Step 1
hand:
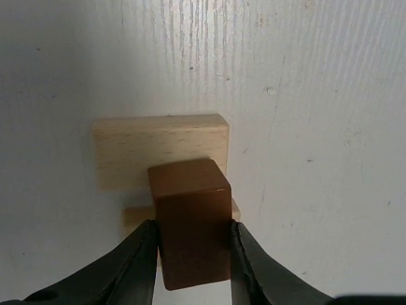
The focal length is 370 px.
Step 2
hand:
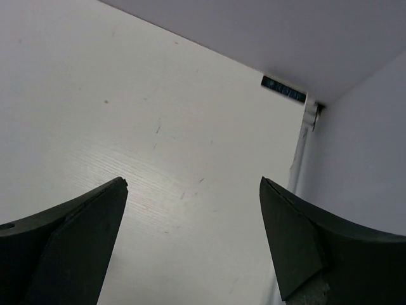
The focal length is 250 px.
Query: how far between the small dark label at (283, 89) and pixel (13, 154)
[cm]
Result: 54.9 cm
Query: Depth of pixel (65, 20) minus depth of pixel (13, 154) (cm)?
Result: 9.7 cm
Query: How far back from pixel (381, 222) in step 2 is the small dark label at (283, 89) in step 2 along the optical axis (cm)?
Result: 23.8 cm
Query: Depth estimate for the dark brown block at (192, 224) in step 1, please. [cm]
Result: 14.3 cm
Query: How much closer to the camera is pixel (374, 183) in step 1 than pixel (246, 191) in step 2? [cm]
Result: 26.2 cm
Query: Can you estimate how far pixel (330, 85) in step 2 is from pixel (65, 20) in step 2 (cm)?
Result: 57.9 cm
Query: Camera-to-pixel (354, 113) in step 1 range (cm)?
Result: 18.9 cm
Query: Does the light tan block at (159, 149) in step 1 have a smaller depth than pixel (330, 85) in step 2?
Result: yes
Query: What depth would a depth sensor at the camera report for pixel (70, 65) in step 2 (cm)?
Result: 47.8 cm
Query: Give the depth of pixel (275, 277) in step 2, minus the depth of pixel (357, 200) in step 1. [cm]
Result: 22.3 cm
